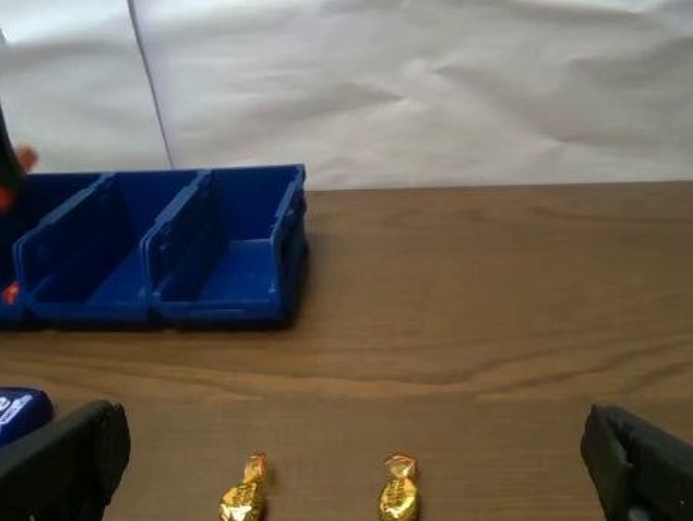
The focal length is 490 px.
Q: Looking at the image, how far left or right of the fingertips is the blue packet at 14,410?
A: Probably 212 millimeters to the left.
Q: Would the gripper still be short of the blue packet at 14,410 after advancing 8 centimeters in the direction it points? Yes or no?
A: Yes.
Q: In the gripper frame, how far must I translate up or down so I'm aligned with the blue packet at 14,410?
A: It's 148 millimeters down.
